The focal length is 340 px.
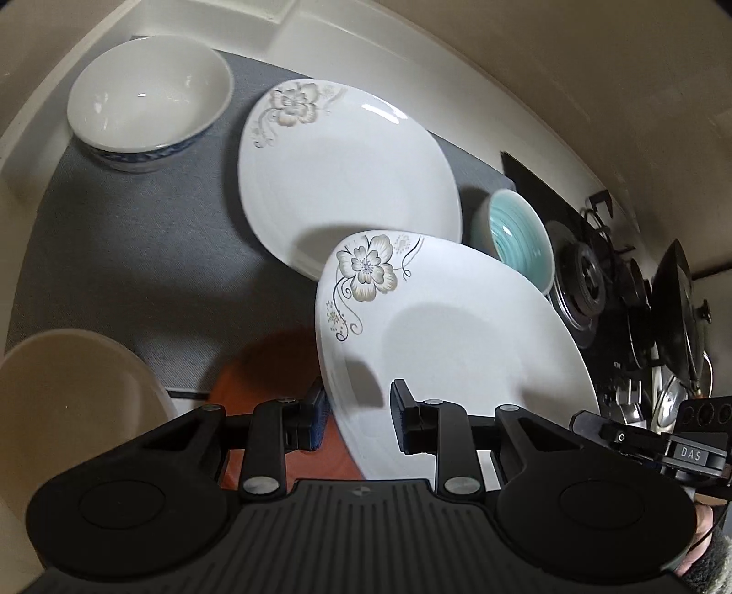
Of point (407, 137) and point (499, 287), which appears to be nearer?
point (499, 287)

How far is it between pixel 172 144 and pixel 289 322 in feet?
0.472

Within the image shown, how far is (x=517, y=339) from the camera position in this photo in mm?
210

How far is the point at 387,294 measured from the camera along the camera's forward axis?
177 millimetres

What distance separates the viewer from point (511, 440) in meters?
0.074

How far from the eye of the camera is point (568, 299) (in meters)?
0.443

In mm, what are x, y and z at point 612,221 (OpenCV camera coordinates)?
(595, -204, 636)

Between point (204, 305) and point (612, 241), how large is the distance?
0.845m

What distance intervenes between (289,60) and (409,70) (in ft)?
0.628

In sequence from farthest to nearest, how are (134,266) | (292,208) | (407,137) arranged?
(407,137)
(292,208)
(134,266)

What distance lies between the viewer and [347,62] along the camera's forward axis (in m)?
0.336

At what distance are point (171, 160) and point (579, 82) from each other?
1.876ft

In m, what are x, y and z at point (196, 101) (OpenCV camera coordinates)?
(-0.132, -0.163, 0.210)

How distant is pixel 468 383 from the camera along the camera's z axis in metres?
0.190

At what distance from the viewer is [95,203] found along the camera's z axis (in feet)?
0.575

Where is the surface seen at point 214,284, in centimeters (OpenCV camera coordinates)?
(-10.0, -1.5, 21.3)

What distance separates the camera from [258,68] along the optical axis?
0.860 ft

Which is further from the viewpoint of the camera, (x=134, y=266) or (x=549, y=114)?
(x=549, y=114)

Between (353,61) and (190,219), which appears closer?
(190,219)

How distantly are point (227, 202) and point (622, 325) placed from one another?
77.9 centimetres

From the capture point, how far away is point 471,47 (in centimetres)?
37.0

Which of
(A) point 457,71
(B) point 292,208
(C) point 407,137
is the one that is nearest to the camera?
(B) point 292,208

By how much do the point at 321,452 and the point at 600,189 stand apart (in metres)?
0.765
